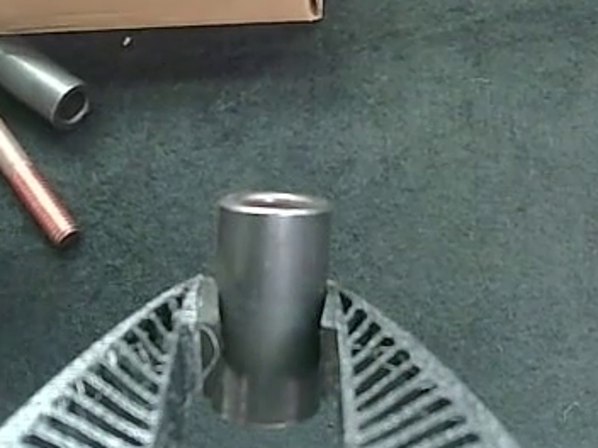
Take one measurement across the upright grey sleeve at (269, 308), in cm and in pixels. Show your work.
True size: about 1.7 cm
Opposite edges: (217, 305), (321, 311)
Size in pixels = sqrt((321 - 217)^2 + (311 - 305)^2) = 104 px
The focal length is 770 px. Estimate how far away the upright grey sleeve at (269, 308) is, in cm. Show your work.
Depth = focal length * true size / size in pixels = 770 * 1.7 / 104 = 12.6 cm
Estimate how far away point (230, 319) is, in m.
0.125
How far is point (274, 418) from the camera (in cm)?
12.3
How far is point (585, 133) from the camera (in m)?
0.238
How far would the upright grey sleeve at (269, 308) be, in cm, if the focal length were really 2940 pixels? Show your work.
Depth = focal length * true size / size in pixels = 2940 * 1.7 / 104 = 48.1 cm
